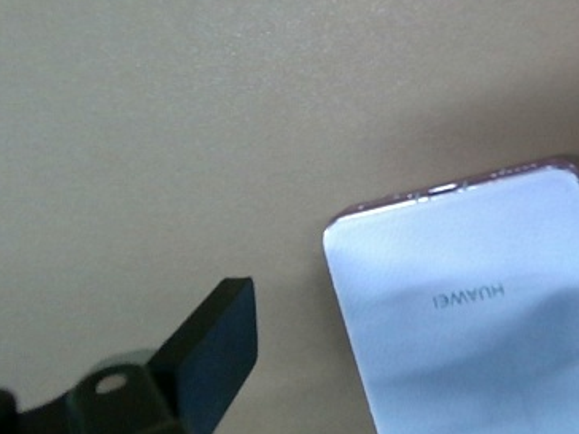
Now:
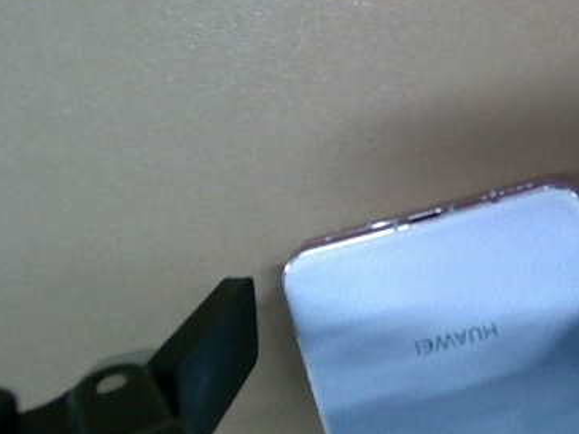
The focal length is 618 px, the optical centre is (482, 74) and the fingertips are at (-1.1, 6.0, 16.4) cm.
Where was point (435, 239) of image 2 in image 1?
[450, 210]
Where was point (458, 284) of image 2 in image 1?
[472, 250]
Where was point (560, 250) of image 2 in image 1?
[559, 222]
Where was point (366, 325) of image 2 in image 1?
[392, 281]
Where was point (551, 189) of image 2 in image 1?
[552, 169]
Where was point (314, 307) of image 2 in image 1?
[348, 264]
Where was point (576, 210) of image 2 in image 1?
[574, 188]
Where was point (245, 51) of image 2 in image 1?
[279, 56]
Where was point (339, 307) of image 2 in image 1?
[369, 265]
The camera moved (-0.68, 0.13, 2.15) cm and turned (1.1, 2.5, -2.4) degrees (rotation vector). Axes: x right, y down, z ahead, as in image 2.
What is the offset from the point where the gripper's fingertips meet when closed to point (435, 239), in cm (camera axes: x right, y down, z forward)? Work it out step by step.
In image 1: (450, 210)
Lens distortion: small
Without the rotation = (450, 210) rotated by (-1.1, -2.5, 2.4) degrees = (417, 221)
Parallax in x = 417 - 435 = -18 px
Pixels from centre = 417 - 482 = -65 px
Depth = (focal length * move right - pixels from centre * move ahead) / parallax = (618 * (-0.68) - (-65) * 2.15) / (-18) = (-420.24 - (-139.75)) / (-18) = -280.49 / (-18) = 15.6 cm
Right of the camera = (x - centre x) * depth / focal length = (435 - 482) * 15.6 / 618 = -1.2 cm
Down from the camera = (y - centre y) * depth / focal length = (239 - 74) * 15.6 / 618 = 4.2 cm
From the fingertips = (right, down, depth) - fingertips = (-1.2, 4.2, 15.6) - (-1.1, 6.0, 16.4) = (-0.1, -1.8, -0.8) cm
Would closing now pinch that exact spot? no
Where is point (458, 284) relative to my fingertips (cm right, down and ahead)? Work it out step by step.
In image 1: (472, 250)
Lens distortion: small
Without the rotation = (472, 250) rotated by (-1.1, -2.5, 2.4) degrees = (437, 262)
Parallax in y = 262 - 284 = -22 px
Pixels from centre = 262 - 74 = 188 px
Depth = (focal length * move down - pixels from centre * move ahead) / parallax = (618 * 0.13 - 188 * 2.15) / (-22) = (80.34 - 404.2) / (-22) = -323.86 / (-22) = 14.7 cm
Right of the camera = (x - centre x) * depth / focal length = (458 - 482) * 14.7 / 618 = -0.6 cm
Down from the camera = (y - centre y) * depth / focal length = (284 - 74) * 14.7 / 618 = 5.0 cm
From the fingertips = (right, down, depth) - fingertips = (-0.6, 5.0, 14.7) - (-1.1, 6.0, 16.4) = (0.5, -1.0, -1.7) cm
Would closing now pinch that exact spot? maybe
